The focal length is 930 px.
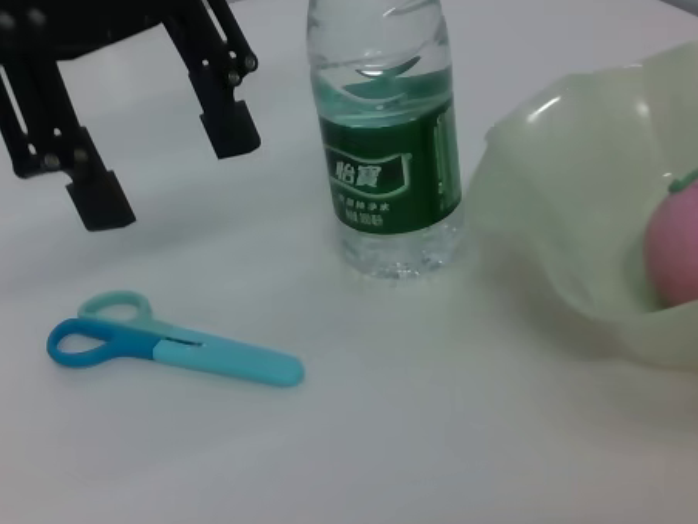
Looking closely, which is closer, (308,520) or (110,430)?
(308,520)

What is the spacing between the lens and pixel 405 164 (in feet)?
1.280

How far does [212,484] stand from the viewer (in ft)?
1.125

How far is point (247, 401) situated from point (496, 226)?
121 millimetres

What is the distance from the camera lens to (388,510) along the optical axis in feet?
1.059

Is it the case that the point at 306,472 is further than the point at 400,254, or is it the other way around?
the point at 400,254

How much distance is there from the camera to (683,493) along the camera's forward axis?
12.37 inches

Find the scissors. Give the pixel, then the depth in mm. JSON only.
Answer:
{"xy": [173, 348], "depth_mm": 398}

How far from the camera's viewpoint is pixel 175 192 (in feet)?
1.723

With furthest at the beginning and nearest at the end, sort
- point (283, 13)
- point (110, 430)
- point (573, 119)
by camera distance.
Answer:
point (283, 13) > point (573, 119) > point (110, 430)

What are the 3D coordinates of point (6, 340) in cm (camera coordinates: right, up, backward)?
(-15.9, -3.7, -43.2)

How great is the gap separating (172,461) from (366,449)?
0.074 m

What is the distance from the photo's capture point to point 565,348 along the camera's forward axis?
37.8 cm

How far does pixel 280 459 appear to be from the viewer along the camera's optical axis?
13.73 inches

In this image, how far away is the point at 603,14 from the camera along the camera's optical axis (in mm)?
642

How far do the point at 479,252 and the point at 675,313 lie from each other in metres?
0.146

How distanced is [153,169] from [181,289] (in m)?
0.131

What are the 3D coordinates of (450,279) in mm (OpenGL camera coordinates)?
(46, -8, -425)
